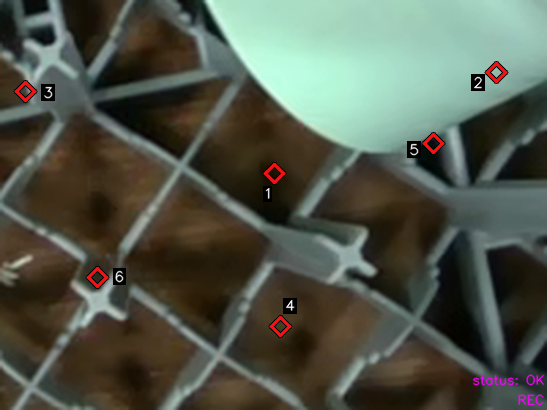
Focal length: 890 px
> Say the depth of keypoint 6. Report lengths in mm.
269
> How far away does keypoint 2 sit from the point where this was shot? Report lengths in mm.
190
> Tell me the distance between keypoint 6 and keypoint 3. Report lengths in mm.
61
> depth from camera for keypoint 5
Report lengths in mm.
280
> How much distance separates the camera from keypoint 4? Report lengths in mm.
286
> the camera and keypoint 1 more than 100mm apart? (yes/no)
Yes.
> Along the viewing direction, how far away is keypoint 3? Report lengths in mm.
264
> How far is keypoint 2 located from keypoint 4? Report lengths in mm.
122
